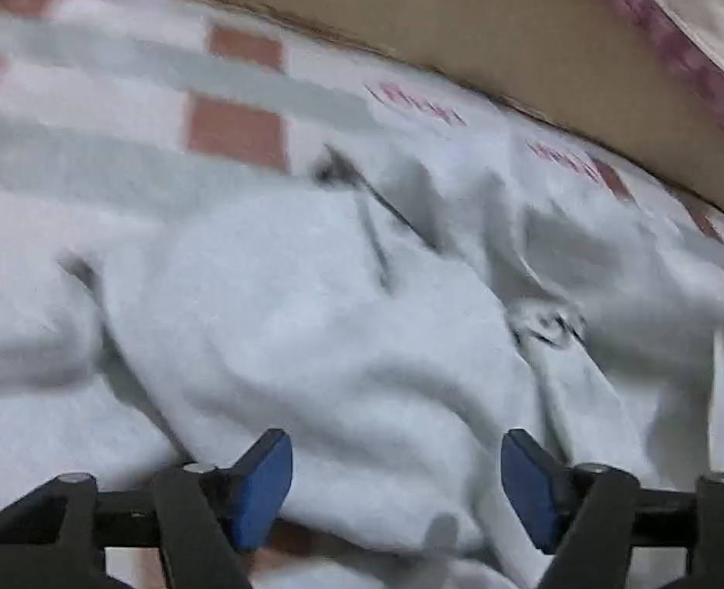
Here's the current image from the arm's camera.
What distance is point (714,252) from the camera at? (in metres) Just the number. 0.648
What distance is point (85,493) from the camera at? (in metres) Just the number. 0.085
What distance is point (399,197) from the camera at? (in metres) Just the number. 0.312
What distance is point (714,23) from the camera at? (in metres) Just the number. 0.517
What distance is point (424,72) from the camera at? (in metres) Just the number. 0.568
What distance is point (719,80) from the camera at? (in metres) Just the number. 0.549
